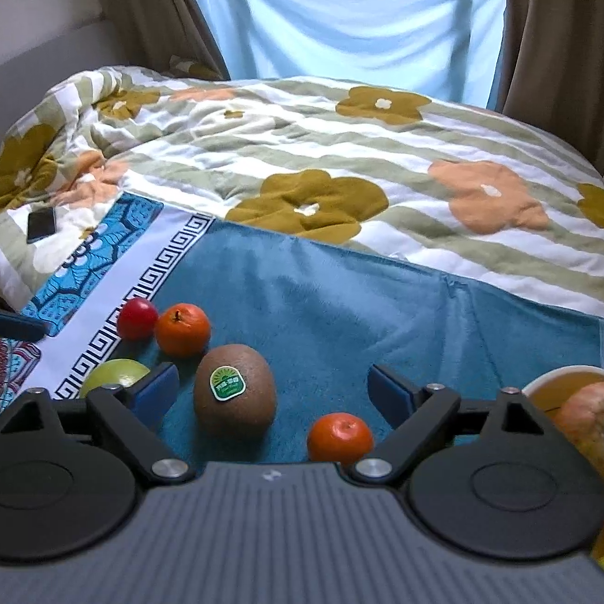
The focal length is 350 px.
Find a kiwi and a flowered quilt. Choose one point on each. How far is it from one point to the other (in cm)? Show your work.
Kiwi: pixel (234, 392), depth ≈ 18.4 cm
Flowered quilt: pixel (312, 139), depth ≈ 82.7 cm
Difference in the image plane ≈ 45.6 cm
Depth difference = 82.7 - 18.4 = 64.3 cm
Total distance = √(difference in the image plane² + depth difference²) = √(45.6² + 64.3²) = 78.8 cm
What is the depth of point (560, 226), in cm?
54.7
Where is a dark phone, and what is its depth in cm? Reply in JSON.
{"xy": [42, 224], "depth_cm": 72.1}
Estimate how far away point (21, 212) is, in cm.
74.3
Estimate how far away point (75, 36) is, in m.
1.013
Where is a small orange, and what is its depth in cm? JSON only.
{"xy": [339, 439], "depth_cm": 16.9}
